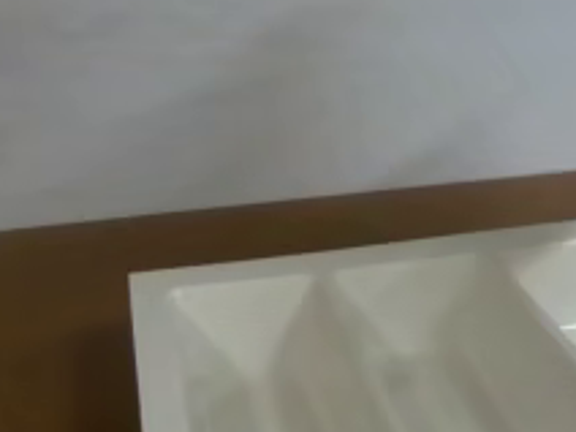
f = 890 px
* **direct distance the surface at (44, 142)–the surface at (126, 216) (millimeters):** 76
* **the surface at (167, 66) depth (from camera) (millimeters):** 592
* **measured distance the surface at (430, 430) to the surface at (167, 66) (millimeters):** 313
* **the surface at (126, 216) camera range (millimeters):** 622
